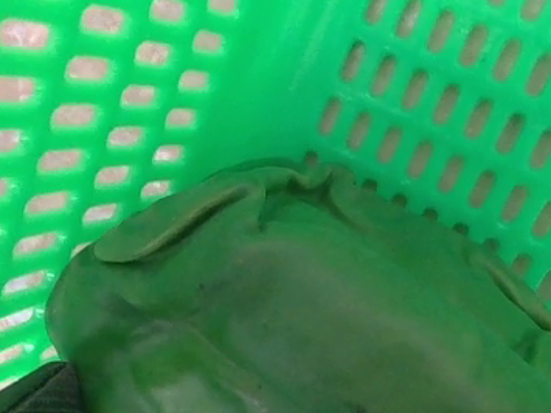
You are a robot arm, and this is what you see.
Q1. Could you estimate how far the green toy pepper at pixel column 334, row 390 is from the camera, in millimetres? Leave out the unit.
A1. 90

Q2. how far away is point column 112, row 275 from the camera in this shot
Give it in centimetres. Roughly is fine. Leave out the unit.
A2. 11

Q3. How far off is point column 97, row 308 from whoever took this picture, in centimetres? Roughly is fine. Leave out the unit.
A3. 10

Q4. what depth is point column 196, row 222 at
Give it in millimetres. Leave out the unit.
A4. 111

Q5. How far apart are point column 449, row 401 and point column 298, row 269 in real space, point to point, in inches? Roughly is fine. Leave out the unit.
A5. 1

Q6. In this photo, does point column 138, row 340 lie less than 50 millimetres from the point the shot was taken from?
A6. No.

